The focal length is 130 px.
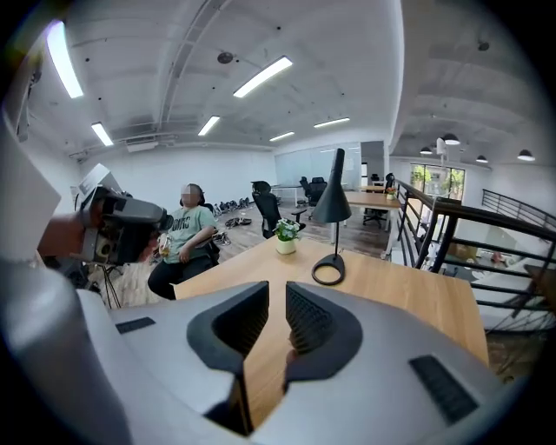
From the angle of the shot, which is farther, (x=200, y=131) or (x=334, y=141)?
(x=334, y=141)

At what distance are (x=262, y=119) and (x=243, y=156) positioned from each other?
1.88m

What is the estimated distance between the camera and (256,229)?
127.79 inches

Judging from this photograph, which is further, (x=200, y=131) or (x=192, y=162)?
(x=192, y=162)

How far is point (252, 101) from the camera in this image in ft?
10.28

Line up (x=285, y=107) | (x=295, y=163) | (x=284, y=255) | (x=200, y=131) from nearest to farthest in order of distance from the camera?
(x=284, y=255) < (x=200, y=131) < (x=285, y=107) < (x=295, y=163)

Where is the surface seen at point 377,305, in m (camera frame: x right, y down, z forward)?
(0.059, 0.052, 0.059)

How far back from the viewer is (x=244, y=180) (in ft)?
18.84

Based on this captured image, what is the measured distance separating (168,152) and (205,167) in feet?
4.80

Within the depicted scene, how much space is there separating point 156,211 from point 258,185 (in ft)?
4.76

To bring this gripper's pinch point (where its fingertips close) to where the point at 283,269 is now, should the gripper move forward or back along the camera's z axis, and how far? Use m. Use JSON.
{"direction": "forward", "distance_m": 0.495}

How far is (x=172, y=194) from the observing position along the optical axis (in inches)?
147.57

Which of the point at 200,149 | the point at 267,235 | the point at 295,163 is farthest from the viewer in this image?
the point at 295,163

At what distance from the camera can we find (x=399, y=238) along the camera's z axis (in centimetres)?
165.2

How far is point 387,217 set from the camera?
2.29 m

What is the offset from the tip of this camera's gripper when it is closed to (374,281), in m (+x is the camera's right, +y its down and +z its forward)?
(0.409, 0.206, 0.336)

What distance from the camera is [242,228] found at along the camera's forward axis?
3401 mm

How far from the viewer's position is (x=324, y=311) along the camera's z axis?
6.7 centimetres

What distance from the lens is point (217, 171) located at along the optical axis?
487.7 centimetres

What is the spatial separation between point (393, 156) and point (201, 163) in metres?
7.82

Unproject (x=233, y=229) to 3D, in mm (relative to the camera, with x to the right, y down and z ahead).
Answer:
(-1215, 286, 3373)

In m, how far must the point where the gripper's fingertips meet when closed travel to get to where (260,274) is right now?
0.53

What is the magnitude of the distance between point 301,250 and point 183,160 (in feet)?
17.40

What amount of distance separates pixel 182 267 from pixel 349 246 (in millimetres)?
2306

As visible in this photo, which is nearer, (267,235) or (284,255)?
(284,255)

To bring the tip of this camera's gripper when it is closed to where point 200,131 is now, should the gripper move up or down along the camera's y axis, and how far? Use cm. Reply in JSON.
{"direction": "up", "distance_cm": 261.7}

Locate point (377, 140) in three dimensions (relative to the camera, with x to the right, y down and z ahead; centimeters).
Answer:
(349.2, -279.0, 354.4)
